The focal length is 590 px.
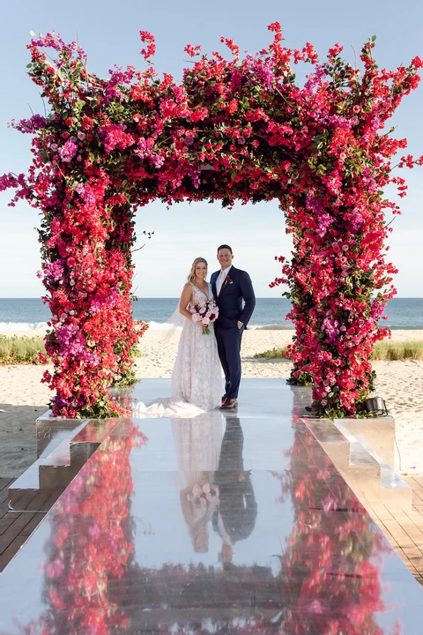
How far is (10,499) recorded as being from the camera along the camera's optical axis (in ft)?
18.0

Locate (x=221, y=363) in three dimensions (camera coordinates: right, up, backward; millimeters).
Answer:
(137, -627, -8016)

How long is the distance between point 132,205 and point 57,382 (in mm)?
2798

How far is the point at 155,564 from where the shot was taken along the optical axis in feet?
10.7

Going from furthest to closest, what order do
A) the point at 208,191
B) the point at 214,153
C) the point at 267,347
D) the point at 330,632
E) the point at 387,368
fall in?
the point at 267,347 > the point at 387,368 > the point at 208,191 > the point at 214,153 > the point at 330,632

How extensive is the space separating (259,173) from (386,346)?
49.2 feet

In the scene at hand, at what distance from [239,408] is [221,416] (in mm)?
570

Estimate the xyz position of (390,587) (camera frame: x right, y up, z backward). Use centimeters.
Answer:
(92, -138, -303)

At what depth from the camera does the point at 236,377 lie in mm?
7562

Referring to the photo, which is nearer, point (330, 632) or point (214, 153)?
point (330, 632)

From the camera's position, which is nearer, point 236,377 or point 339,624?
point 339,624

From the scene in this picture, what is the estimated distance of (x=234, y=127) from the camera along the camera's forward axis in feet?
20.1

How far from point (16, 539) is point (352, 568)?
292 centimetres

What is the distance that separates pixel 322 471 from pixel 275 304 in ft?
218

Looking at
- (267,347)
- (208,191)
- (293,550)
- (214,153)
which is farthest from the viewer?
(267,347)

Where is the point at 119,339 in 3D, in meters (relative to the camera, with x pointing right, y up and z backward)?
(-1.37, -0.32, -8.81)

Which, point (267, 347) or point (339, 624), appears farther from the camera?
point (267, 347)

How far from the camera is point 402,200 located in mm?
6461

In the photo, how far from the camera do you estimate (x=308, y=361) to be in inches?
359

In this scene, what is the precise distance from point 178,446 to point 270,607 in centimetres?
284

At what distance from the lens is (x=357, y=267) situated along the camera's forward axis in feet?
20.9

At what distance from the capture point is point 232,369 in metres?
7.55

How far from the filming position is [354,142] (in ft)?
20.1
